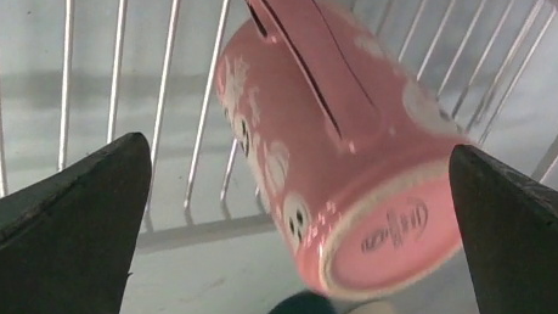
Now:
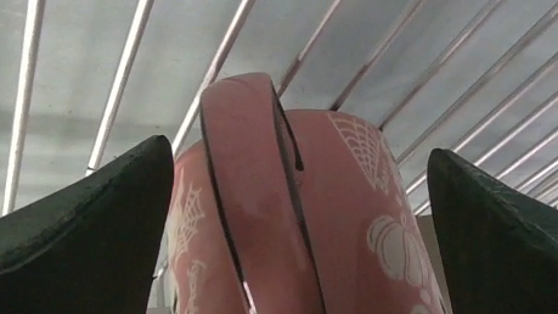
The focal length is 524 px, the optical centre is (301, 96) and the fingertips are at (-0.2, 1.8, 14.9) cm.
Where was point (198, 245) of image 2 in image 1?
[254, 74]
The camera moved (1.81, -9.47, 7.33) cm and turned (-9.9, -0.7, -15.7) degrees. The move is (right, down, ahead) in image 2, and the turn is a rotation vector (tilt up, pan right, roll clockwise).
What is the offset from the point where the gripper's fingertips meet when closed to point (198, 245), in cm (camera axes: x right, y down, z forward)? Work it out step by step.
Same point in image 1: (254, 74)
Lens distortion: small
With the camera's turn undone = (254, 74) rotated by (9.9, 0.7, 15.7) degrees = (280, -29)
Parallax in y = -29 - 245 = -274 px
Pixels from centre = -29 - 96 = -125 px
Depth = (focal length × move down - pixels from centre × move ahead) / parallax = (524 × (-9.47) - (-125) × 7.33) / (-274) = (-4962.28 - (-916.25)) / (-274) = -4046.03 / (-274) = 14.8 cm
Right of the camera = (x - centre x) × depth / focal length = (198 - 301) × 14.8 / 524 = -2.9 cm
Down from the camera = (y - centre y) × depth / focal length = (245 - 96) × 14.8 / 524 = 4.2 cm
Offset = (right, down, depth) - fingertips = (-2.9, 4.2, 14.8) - (-0.2, 1.8, 14.9) = (-2.7, 2.4, -0.1) cm
Between the fingers? maybe
